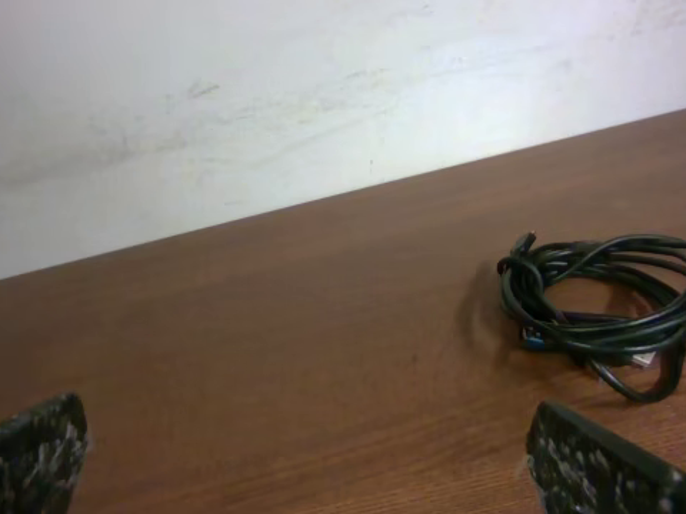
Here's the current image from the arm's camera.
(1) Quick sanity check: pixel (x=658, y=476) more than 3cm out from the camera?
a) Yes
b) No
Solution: a)
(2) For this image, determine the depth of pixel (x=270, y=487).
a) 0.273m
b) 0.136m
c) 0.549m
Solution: a)
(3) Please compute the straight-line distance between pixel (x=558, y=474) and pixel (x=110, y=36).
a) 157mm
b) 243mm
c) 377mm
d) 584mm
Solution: d)
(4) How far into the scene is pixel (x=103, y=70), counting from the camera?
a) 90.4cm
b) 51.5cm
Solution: b)
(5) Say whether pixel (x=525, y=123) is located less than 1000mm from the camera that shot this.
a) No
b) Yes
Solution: b)
